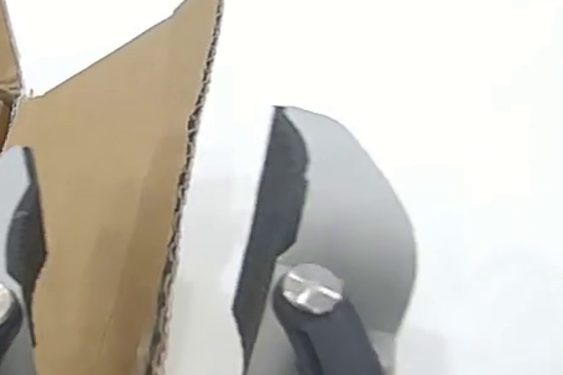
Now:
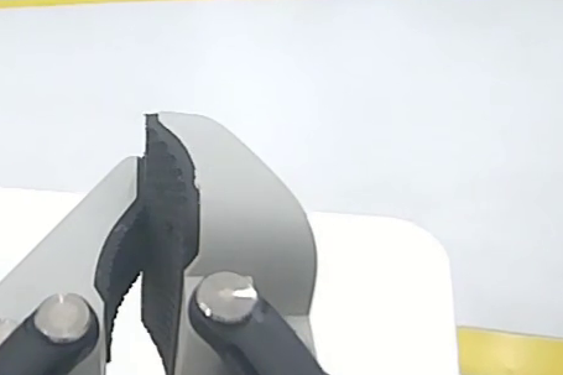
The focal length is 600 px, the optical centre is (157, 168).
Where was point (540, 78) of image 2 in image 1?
out of view
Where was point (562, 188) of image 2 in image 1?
out of view
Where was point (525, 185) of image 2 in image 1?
out of view
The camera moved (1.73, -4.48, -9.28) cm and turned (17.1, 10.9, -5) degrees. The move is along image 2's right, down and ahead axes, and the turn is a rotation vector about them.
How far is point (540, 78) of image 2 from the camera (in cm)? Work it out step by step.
Same point in image 1: out of view, so can't triangulate
Estimated depth ≈ 158.7 cm
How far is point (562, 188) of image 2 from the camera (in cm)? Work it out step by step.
Same point in image 1: out of view, so can't triangulate
Estimated depth ≈ 129.8 cm
